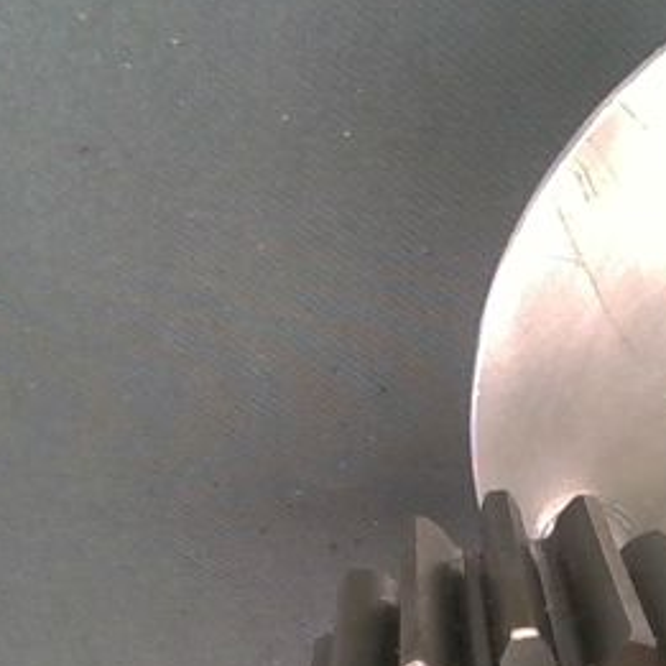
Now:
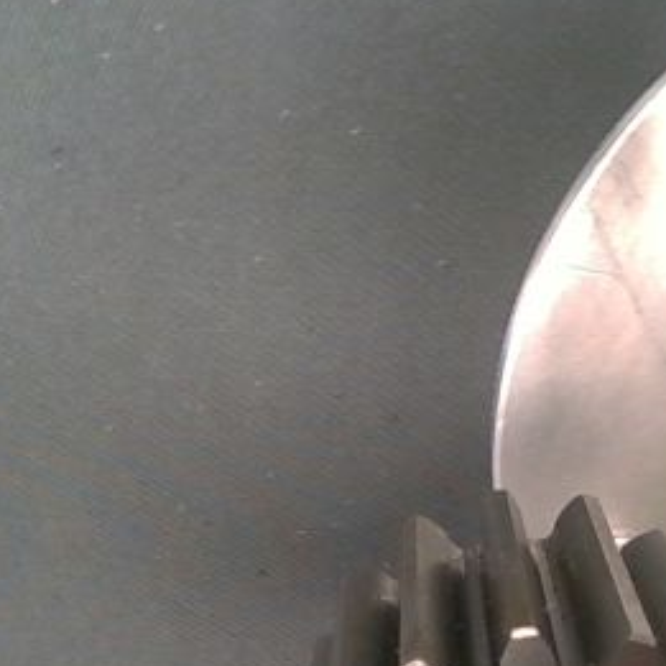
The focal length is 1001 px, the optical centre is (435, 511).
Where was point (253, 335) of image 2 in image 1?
[257, 314]
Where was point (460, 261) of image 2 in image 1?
[440, 249]
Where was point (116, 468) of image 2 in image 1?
[133, 433]
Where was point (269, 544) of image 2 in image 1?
[270, 503]
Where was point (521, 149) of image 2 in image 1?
[494, 150]
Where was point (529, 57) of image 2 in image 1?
[501, 69]
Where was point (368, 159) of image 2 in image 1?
[359, 158]
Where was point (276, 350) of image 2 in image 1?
[277, 328]
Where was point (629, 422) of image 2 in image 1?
[590, 393]
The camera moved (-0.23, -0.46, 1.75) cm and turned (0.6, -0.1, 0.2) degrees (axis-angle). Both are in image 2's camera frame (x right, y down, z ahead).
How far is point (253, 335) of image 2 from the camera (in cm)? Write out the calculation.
Same point in image 1: (257, 314)
Lens distortion: small
Corrected for the turn = (257, 314) rotated by (-0.6, 0.1, -0.2) degrees = (258, 326)
Shift in y = 326 - 335 = -9 px, too small to triangulate
Depth by eye ≈ 14.0 cm
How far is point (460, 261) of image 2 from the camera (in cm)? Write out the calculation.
Same point in image 1: (440, 249)
Lens distortion: small
Corrected for the turn = (440, 249) rotated by (-0.6, 0.1, -0.2) degrees = (441, 260)
Shift in x = 441 - 460 = -19 px
Pixels from centre = 441 - 435 = 6 px
Depth = (focal length · move right - pixels from centre · move ahead) / shift = (1001 · (-0.23) - 6 · 1.75) / (-19) = (-230.23 - 10.5) / (-19) = -240.73 / (-19) = 12.7 cm
